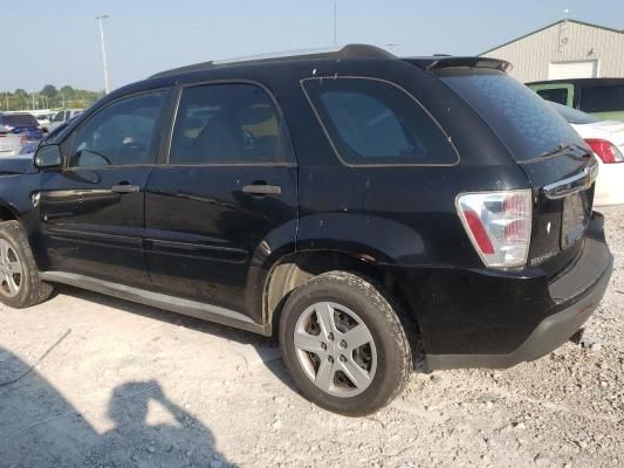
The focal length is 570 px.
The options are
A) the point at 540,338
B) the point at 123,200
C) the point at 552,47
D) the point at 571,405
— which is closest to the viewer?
the point at 540,338

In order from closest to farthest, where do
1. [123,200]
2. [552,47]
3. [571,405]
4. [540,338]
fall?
[540,338], [571,405], [123,200], [552,47]

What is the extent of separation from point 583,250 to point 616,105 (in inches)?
290

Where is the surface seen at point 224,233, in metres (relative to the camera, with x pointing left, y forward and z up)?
(0.49, 3.14, 0.00)

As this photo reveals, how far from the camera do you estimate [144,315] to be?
4317 millimetres

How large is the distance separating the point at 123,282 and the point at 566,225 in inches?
107

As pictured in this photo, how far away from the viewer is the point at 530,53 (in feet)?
117

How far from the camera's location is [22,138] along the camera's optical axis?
1484 centimetres

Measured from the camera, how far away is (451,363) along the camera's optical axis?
269 cm

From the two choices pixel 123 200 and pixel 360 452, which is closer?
pixel 360 452

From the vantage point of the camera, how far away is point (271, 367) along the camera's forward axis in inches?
137

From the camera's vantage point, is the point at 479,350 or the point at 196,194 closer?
the point at 479,350

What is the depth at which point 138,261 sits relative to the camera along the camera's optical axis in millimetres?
3626

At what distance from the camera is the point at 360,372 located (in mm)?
2829

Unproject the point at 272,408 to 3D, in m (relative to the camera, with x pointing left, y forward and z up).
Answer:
(0.21, 3.04, -0.93)

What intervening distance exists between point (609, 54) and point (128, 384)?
38.0 metres

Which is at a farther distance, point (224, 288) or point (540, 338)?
point (224, 288)

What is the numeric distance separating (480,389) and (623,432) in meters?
0.69

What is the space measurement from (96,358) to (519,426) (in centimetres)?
251

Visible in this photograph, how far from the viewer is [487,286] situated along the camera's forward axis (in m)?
2.48

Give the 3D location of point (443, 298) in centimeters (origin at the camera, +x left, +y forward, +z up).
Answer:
(-58, 258, -29)

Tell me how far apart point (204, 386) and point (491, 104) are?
2.15 m

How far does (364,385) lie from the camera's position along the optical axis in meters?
2.82
